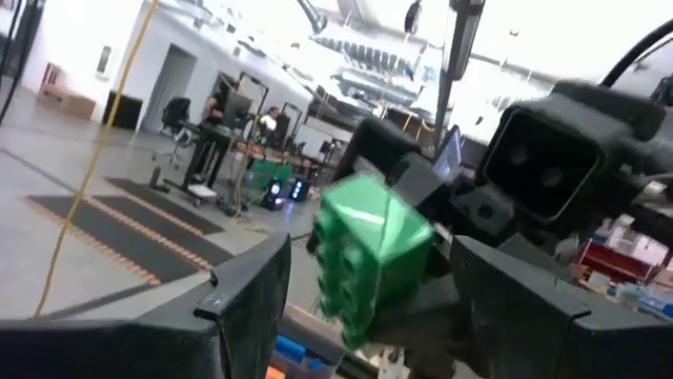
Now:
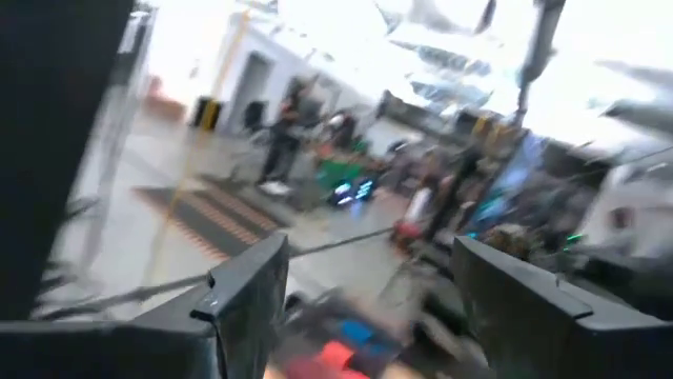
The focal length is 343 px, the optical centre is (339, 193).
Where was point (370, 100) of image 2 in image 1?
[301, 98]
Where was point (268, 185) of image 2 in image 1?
[194, 188]
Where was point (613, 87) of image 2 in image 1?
[519, 92]
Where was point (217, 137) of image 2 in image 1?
[134, 137]
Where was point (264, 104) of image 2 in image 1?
[188, 101]
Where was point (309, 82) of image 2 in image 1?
[237, 79]
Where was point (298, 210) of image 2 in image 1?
[227, 213]
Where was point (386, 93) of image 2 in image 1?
[318, 90]
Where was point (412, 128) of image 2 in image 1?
[343, 127]
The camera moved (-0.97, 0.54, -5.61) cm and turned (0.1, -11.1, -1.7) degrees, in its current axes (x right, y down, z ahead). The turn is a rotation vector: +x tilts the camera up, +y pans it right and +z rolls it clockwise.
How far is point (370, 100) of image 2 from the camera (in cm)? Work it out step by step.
Same point in image 1: (301, 98)
Lens distortion: small
With the camera's turn undone = (301, 98) rotated by (-0.1, 11.1, 1.7) degrees = (370, 99)
Parallax in y = 99 - 100 = -1 px, too small to triangulate
Estimated depth: about 508.1 cm
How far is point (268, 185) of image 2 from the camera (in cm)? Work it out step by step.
Same point in image 1: (194, 188)
Lens distortion: small
With the camera's turn undone = (194, 188) rotated by (-0.1, 11.1, 1.7) degrees = (267, 186)
Parallax in x = 267 - 268 = -1 px, too small to triangulate
Estimated depth: about 499.6 cm
